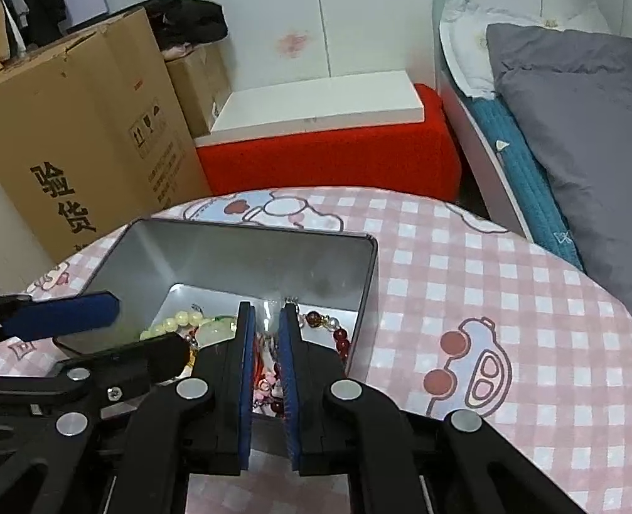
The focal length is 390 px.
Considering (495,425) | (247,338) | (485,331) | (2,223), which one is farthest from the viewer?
(2,223)

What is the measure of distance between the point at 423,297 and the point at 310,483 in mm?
123

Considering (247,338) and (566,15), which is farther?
(566,15)

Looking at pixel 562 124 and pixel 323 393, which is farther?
pixel 562 124

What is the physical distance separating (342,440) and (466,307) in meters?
0.165

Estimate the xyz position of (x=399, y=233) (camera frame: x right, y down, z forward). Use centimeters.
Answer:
(5.7, -1.5, 26.2)

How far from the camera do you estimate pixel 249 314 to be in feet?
0.363

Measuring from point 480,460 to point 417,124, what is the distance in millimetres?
1064

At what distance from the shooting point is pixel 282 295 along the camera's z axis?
231 mm

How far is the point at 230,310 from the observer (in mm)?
237

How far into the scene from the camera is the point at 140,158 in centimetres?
74.8

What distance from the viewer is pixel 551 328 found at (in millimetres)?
197

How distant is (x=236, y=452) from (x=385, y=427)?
2.9cm

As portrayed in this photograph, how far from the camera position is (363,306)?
0.504 feet

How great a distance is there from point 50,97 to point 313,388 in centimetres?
76.4

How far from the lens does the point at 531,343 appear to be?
0.639 feet

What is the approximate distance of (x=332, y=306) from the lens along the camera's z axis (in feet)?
0.737

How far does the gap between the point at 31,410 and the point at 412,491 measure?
3.64 inches

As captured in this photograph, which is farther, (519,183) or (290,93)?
(290,93)

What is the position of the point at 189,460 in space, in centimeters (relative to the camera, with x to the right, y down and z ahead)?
(-2.3, 4.1, 6.7)

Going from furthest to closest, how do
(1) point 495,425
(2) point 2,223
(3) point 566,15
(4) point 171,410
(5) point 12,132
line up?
(3) point 566,15 → (2) point 2,223 → (5) point 12,132 → (1) point 495,425 → (4) point 171,410

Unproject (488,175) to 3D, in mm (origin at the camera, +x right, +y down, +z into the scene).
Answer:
(411, -180, 838)

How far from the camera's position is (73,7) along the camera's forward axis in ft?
3.011
